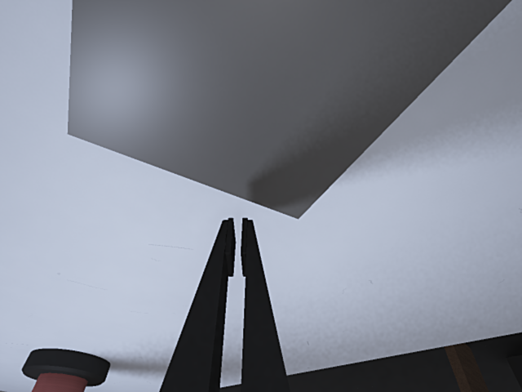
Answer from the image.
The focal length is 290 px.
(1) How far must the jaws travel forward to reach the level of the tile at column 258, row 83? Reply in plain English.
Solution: About 1.1 cm.
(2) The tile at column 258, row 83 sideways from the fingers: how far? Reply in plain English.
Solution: Something like 0.8 cm right.
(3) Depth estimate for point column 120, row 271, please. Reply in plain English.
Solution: It's roughly 19.5 cm from the lens.
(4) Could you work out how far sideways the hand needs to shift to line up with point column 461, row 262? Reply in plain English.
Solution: It comes to 12.9 cm right.
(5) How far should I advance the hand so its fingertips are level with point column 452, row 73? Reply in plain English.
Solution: Close to 1.7 cm.
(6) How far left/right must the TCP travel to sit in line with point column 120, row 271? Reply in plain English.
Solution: 8.5 cm left to line up with point column 120, row 271.
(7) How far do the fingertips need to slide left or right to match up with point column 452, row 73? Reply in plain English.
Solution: Best guess: 7.1 cm right.
